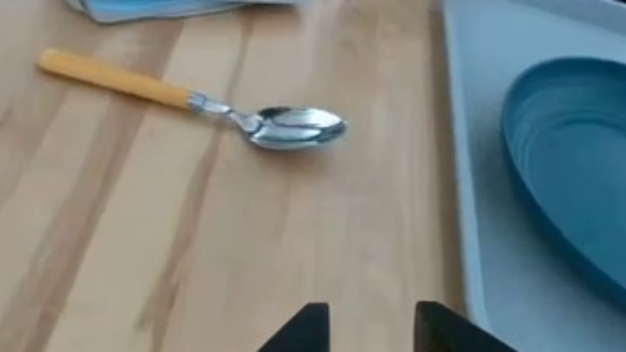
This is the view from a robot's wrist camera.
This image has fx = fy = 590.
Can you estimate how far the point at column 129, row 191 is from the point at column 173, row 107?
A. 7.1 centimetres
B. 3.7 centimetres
A
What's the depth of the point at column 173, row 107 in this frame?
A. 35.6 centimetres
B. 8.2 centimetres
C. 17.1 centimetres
A
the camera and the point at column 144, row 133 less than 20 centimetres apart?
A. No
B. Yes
A
